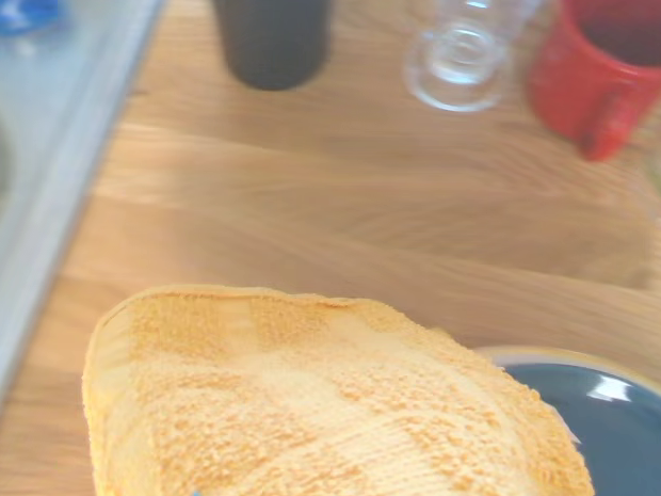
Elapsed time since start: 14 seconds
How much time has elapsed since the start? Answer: 14 seconds have elapsed since the start.
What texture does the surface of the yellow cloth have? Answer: It has a fuzzy, looped terry texture with some smoother bands.
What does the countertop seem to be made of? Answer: Light brown wood
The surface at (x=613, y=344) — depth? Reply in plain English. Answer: About 35.2 cm from the camera.
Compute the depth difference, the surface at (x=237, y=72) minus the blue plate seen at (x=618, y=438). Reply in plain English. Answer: The gap is 8.1 cm.
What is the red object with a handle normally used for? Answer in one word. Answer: Drinking
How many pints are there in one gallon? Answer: There are 8 pints in one gallon.
